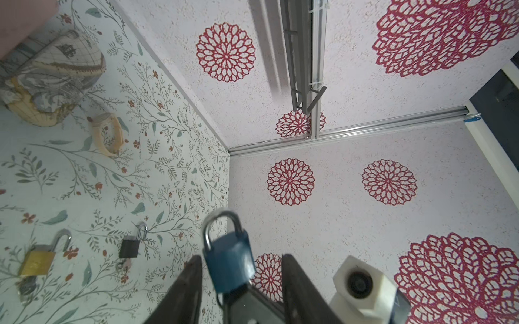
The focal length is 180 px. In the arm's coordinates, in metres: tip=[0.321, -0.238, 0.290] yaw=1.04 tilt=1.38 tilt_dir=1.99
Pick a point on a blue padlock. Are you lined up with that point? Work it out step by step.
Blue padlock: at (228, 253)
Going straight down, the gripper lands at: (238, 265)
Offset right in the picture ≈ -0.007 m
Offset up in the picture ≈ 0.005 m
Picture right, in the arm's axes = (cos(yaw), sin(yaw)) = (cos(1.04), sin(1.04)) = (0.506, 0.862)
Picture up, in the arm's axes = (-sin(yaw), cos(yaw)) = (-0.862, 0.506)
Move = offset right × picture right + offset up × picture up = -0.007 × (0.506, 0.862) + 0.005 × (-0.862, 0.506) = (-0.008, -0.004) m
New position = tip + move = (0.321, -0.238) + (-0.008, -0.004) = (0.313, -0.242) m
Distance to move = √((-0.008)² + (-0.004)²) = 0.009 m
Lined up (within 0.02 m)? 0.009 < 0.02, so yes
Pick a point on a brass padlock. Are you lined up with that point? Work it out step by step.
Brass padlock: at (36, 263)
Going straight down, the gripper lands at: (238, 265)
Offset right in the picture ≈ 0.056 m (as if seen from straight overhead; perspective puts the point's pixel left of the landing spot)
Offset up in the picture ≈ -0.003 m
Picture right, in the arm's axes = (cos(yaw), sin(yaw)) = (cos(1.04), sin(1.04)) = (0.506, 0.862)
Picture up, in the arm's axes = (-sin(yaw), cos(yaw)) = (-0.862, 0.506)
Move = offset right × picture right + offset up × picture up = 0.056 × (0.506, 0.862) + (-0.003) × (-0.862, 0.506) = (0.031, 0.047) m
New position = tip + move = (0.321, -0.238) + (0.031, 0.047) = (0.352, -0.191) m
Distance to move = √(0.031² + 0.047²) = 0.056 m
Lined up (within 0.02 m)? 0.056 ≥ 0.02, so no
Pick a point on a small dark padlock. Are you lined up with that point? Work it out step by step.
Small dark padlock: at (128, 251)
Going straight down, the gripper lands at: (238, 265)
Offset right in the picture ≈ 0.178 m (as if seen from straight overhead; perspective puts the point's pixel left of the landing spot)
Offset up in the picture ≈ 0.013 m
Picture right, in the arm's axes = (cos(yaw), sin(yaw)) = (cos(1.04), sin(1.04)) = (0.506, 0.862)
Picture up, in the arm's axes = (-sin(yaw), cos(yaw)) = (-0.862, 0.506)
Move = offset right × picture right + offset up × picture up = 0.178 × (0.506, 0.862) + 0.013 × (-0.862, 0.506) = (0.079, 0.160) m
New position = tip + move = (0.321, -0.238) + (0.079, 0.160) = (0.400, -0.078) m
Distance to move = √(0.079² + 0.160²) = 0.178 m
Lined up (within 0.02 m)? 0.178 ≥ 0.02, so no
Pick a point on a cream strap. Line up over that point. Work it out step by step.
Cream strap: at (107, 118)
Going straight down, the gripper lands at: (238, 265)
Offset right in the picture ≈ 0.070 m (as if seen from straight overhead; perspective puts the point's pixel left of the landing spot)
Offset up in the picture ≈ 0.211 m
Picture right, in the arm's axes = (cos(yaw), sin(yaw)) = (cos(1.04), sin(1.04)) = (0.506, 0.862)
Picture up, in the arm's axes = (-sin(yaw), cos(yaw)) = (-0.862, 0.506)
Move = offset right × picture right + offset up × picture up = 0.070 × (0.506, 0.862) + 0.211 × (-0.862, 0.506) = (-0.146, 0.167) m
New position = tip + move = (0.321, -0.238) + (-0.146, 0.167) = (0.175, -0.071) m
Distance to move = √((-0.146)² + 0.167²) = 0.222 m
Lined up before moving (within 0.02 m)? 0.222 ≥ 0.02, so no
